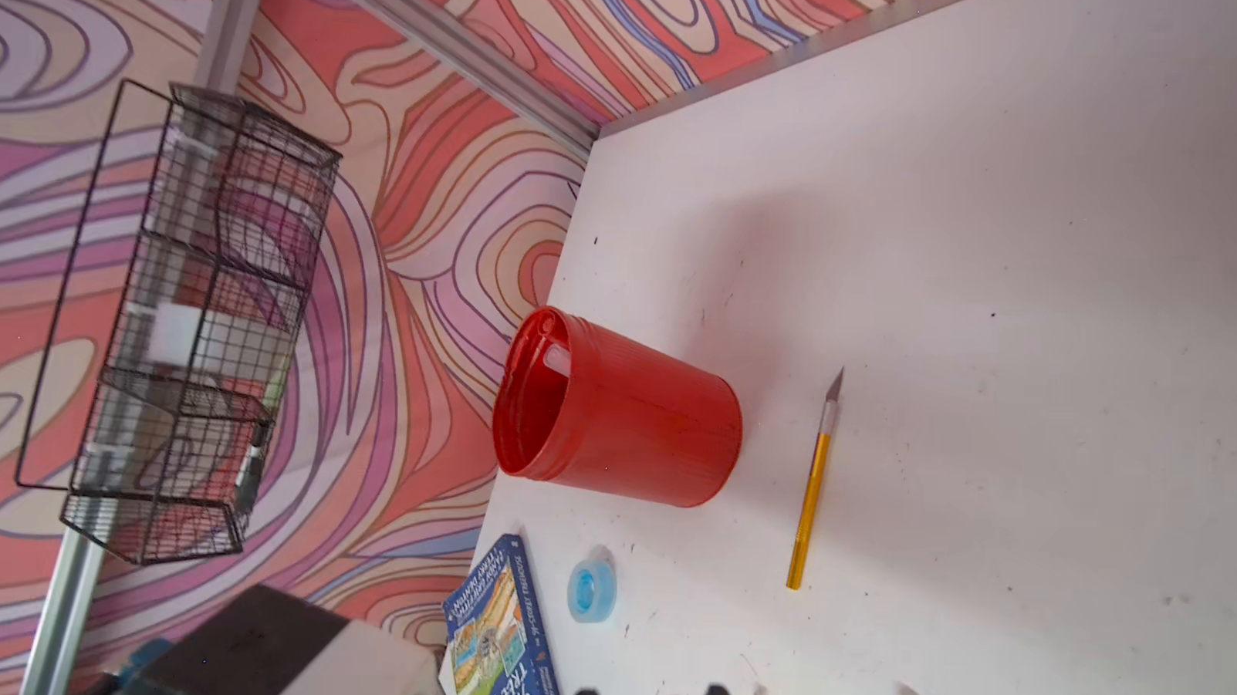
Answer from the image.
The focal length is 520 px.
The maximum extent of the red cup is roughly 17.8 cm.
From the lens, the red cup is about 32.3 cm away.
